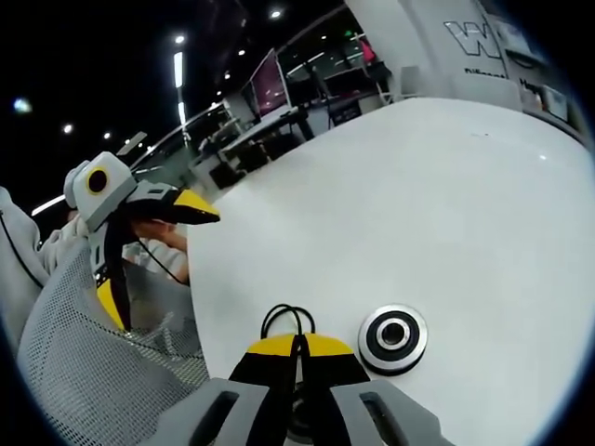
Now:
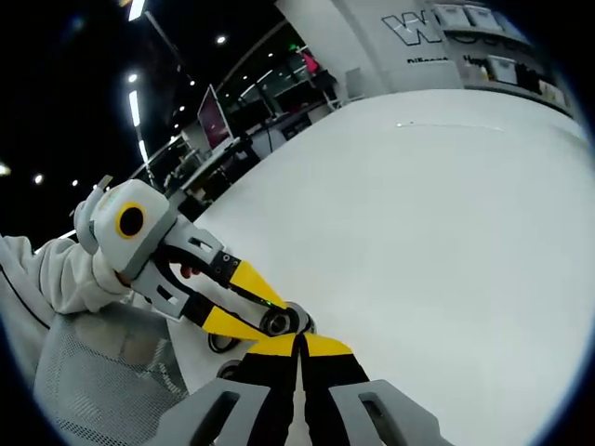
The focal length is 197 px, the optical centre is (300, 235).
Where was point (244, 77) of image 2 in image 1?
[295, 55]
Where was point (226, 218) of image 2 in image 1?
[279, 188]
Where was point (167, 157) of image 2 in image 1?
[205, 122]
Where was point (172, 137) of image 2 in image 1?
[213, 104]
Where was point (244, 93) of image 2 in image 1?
[292, 71]
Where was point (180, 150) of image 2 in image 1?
[220, 116]
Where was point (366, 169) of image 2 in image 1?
[452, 169]
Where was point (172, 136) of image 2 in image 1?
[213, 102]
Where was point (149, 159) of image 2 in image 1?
[186, 121]
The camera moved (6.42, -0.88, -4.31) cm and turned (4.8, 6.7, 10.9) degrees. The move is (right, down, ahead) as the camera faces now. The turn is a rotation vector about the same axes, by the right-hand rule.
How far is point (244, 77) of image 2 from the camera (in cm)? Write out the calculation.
In image 1: (295, 55)
Lens distortion: too large to triangulate
Estimated depth ≈ 283.2 cm
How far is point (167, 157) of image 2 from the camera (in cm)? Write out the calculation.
In image 1: (205, 122)
Lens distortion: too large to triangulate
Estimated depth ≈ 318.7 cm
